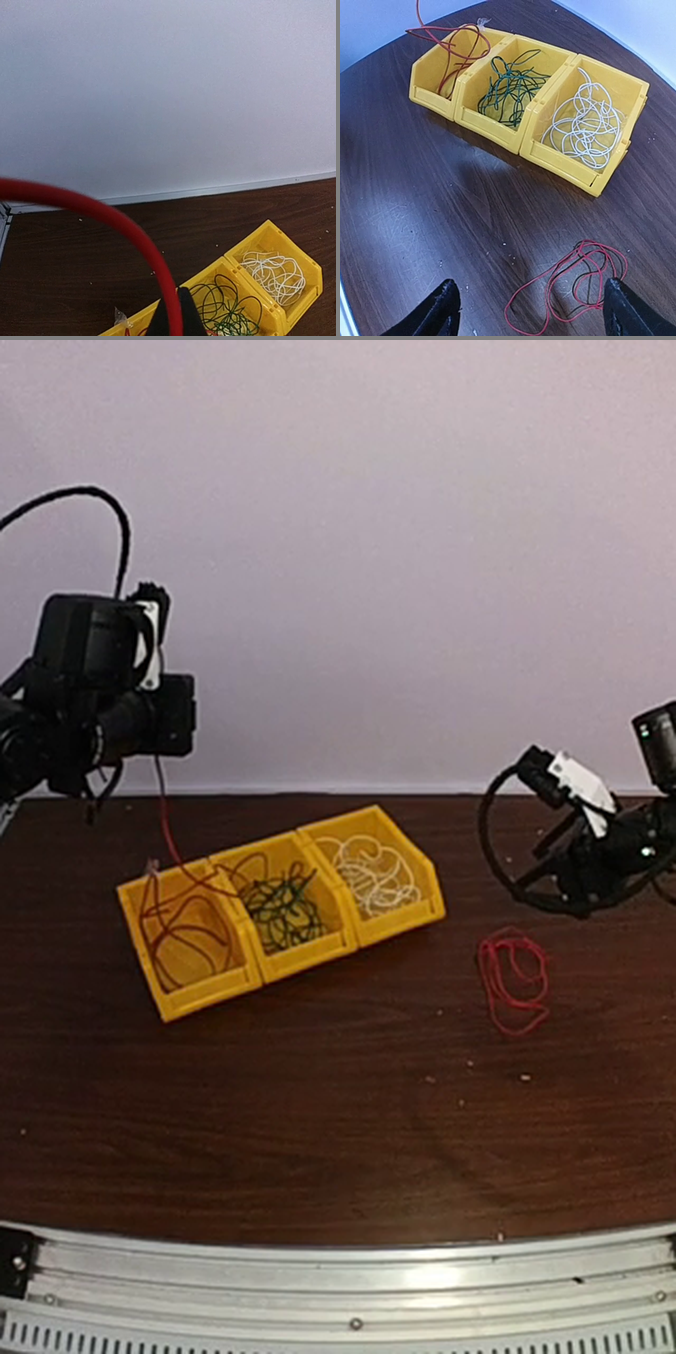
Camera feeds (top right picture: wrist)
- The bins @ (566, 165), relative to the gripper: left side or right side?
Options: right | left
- right
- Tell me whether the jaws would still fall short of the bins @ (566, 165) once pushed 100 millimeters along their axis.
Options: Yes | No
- Yes
